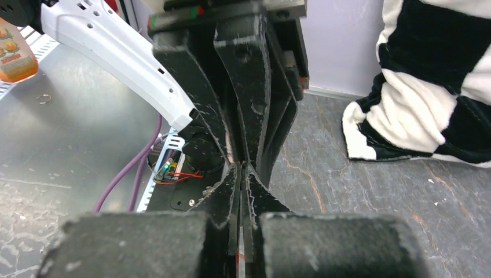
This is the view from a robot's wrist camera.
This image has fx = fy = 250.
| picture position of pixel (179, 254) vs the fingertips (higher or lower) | lower |
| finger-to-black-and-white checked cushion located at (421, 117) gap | 0.418 m |
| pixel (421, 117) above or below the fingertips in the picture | above |
